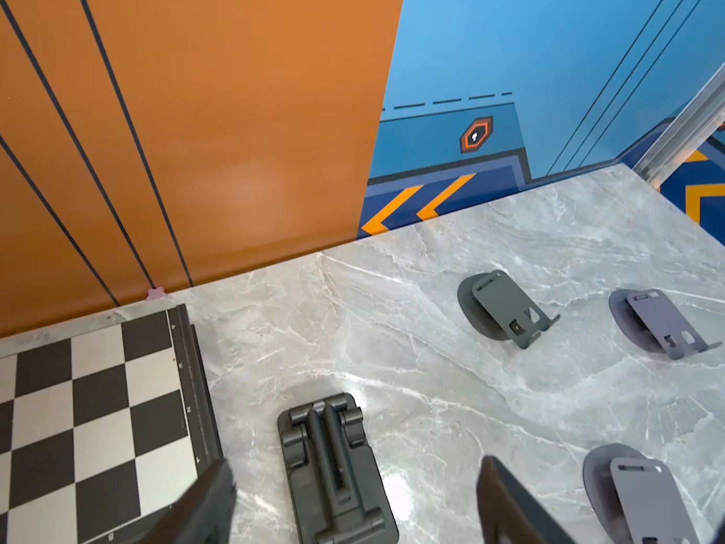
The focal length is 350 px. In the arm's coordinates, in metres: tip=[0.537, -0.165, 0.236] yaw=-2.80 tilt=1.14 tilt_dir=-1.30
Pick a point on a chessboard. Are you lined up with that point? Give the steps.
Chessboard: at (31, 458)
Where the gripper would land if lowered straight down: (317, 534)
Offset right in the picture ≈ -0.193 m
Offset up in the picture ≈ 0.038 m
Picture right, in the arm's axes = (cos(yaw), sin(yaw)) = (cos(-2.80), sin(-2.80)) = (-0.942, -0.335)
Picture up, in the arm's axes = (-sin(yaw), cos(yaw)) = (0.335, -0.942)
Move = offset right * picture right + offset up * picture up = -0.193 * (-0.942, -0.335) + 0.038 * (0.335, -0.942) = (0.195, 0.029) m
Target = tip + move = (0.537, -0.165) + (0.195, 0.029) = (0.732, -0.136) m
Length of the move = sqrt(0.195^2 + 0.029^2) = 0.197 m
Lined up (within 0.02 m)? 0.197 >= 0.02, so no
